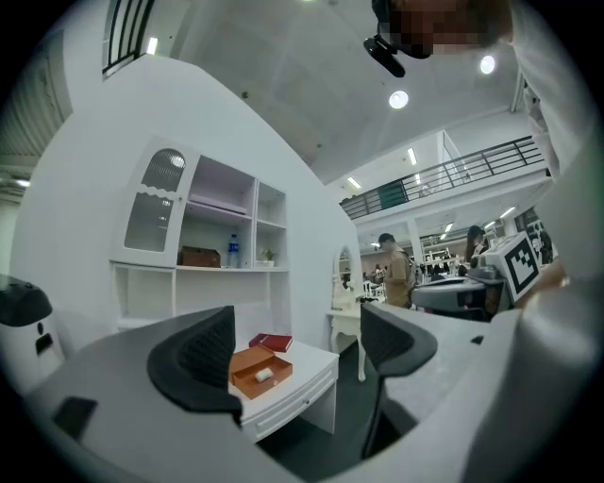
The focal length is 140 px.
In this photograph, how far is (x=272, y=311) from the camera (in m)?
1.070

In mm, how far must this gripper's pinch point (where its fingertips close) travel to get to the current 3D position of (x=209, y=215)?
857

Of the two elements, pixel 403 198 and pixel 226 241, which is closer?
pixel 226 241

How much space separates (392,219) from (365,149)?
2.626 m

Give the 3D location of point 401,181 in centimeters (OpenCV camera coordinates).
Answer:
(318.9, -182.4, 378.8)

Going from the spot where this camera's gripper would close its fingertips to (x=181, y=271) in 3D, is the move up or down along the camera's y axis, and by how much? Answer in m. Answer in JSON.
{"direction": "down", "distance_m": 0.141}

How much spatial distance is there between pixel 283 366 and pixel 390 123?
5947 millimetres

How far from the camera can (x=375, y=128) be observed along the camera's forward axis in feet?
12.183

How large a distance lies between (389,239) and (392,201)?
3105 mm

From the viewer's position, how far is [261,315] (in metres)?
1.020

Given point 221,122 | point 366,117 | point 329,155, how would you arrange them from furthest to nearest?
point 329,155 → point 366,117 → point 221,122

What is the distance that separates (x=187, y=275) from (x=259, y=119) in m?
1.944

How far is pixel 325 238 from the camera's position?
183.7 centimetres

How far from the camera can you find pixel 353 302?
1593 millimetres

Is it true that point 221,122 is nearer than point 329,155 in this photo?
Yes

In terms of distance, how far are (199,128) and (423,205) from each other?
15.798 ft

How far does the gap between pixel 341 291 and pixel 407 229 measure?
3.524m

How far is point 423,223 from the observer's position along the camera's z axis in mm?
3468

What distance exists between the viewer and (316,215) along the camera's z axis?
5.966 feet

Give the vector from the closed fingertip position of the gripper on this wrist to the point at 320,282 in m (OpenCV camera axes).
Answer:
(0.212, 0.444, 1.458)

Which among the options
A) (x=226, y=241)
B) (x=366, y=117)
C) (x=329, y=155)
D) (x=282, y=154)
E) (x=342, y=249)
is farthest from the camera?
(x=329, y=155)

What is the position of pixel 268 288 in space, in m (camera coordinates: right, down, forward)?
(-0.269, 0.409, 1.126)

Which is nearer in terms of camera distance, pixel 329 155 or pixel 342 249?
pixel 342 249

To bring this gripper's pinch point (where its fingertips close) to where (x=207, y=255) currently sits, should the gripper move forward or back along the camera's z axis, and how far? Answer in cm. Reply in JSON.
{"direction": "forward", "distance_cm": 55.6}

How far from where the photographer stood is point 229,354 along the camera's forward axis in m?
0.065

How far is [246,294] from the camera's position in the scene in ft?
3.216

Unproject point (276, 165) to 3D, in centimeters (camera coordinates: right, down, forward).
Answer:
(-27.2, -83.4, 149.6)
